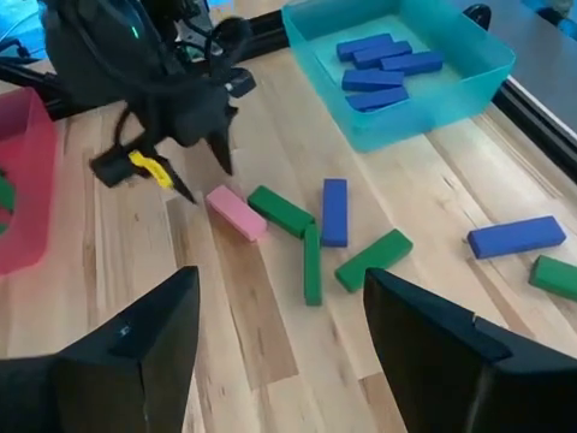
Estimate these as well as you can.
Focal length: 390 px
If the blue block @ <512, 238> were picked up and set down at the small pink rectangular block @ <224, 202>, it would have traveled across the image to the left.
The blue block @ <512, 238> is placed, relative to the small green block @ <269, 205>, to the right in this shot.
